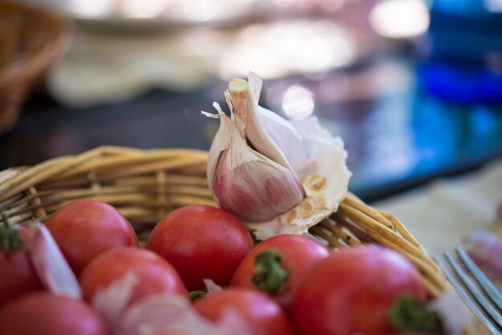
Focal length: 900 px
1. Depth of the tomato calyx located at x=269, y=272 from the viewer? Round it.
0.34 m
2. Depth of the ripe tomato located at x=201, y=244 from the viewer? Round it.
0.38 m
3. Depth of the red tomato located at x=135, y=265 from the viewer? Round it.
0.33 m
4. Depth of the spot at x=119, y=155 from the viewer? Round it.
0.47 m
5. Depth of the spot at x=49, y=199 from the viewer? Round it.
0.44 m
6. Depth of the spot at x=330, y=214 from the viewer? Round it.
0.41 m
